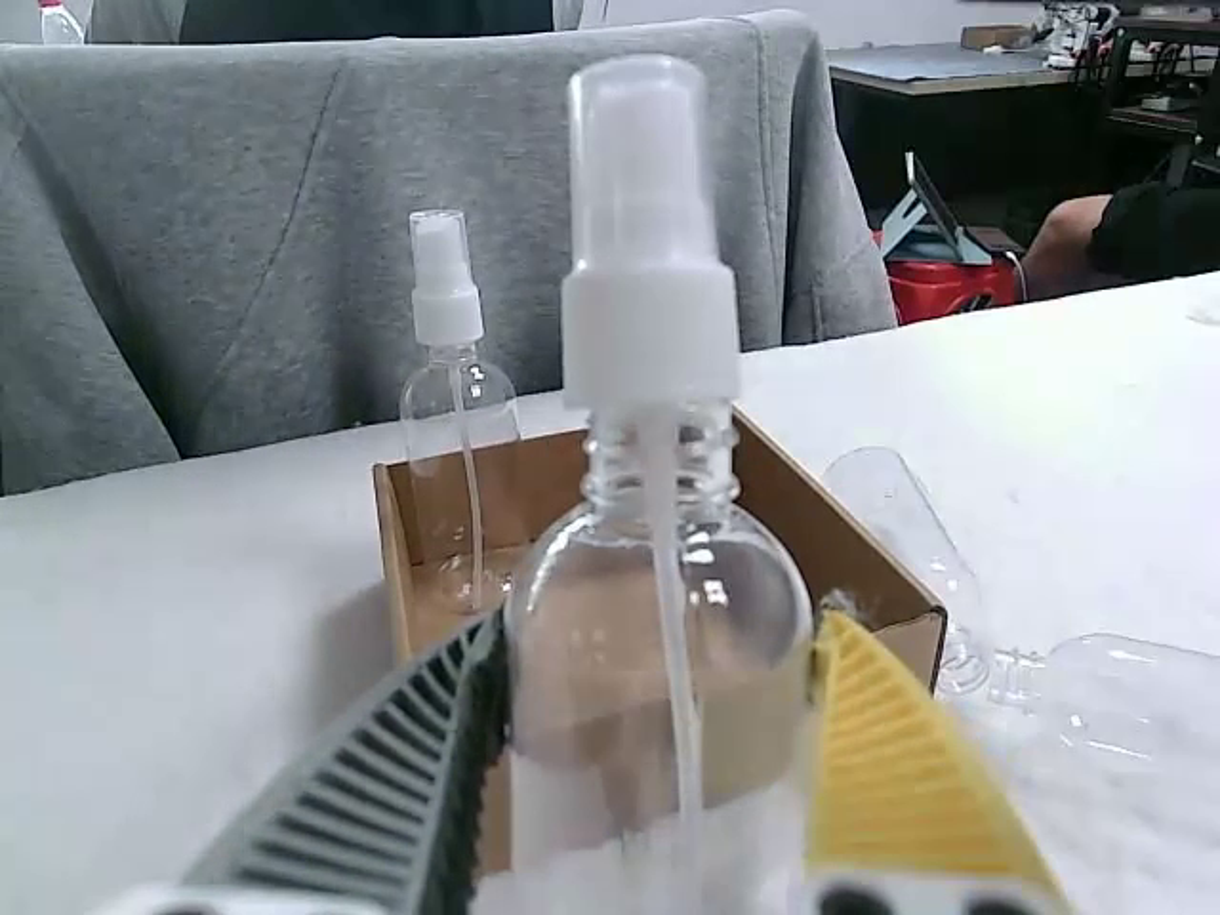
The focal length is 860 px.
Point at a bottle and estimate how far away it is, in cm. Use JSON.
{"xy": [460, 401], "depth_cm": 31.4}
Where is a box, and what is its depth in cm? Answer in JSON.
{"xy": [527, 477], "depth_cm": 35.6}
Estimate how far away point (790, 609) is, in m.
0.110
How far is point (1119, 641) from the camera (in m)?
0.304
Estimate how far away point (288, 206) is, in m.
0.450
